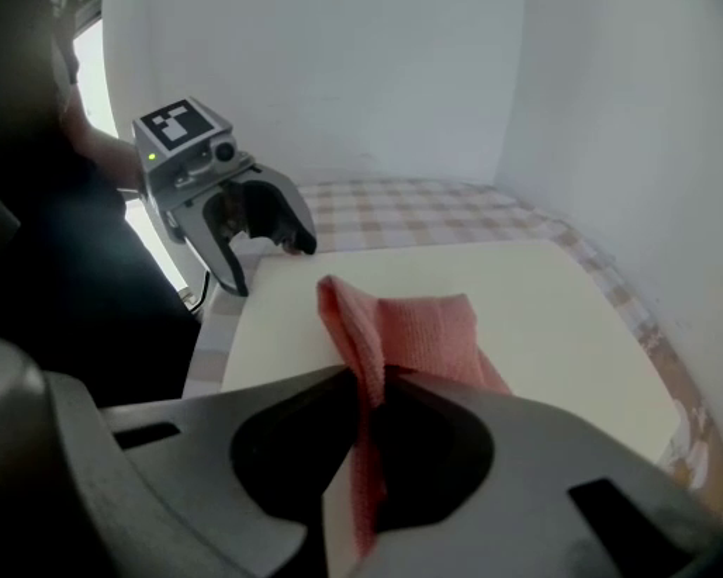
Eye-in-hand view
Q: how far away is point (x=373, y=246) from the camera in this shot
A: 29.6cm
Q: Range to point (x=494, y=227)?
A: 33.9cm
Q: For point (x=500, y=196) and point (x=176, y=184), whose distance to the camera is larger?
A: point (x=500, y=196)
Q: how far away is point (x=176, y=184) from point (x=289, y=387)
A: 18.9cm
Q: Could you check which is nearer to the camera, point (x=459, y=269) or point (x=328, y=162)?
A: point (x=459, y=269)
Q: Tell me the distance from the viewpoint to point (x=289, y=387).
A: 7.9cm
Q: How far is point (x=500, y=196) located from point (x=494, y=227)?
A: 17.0cm
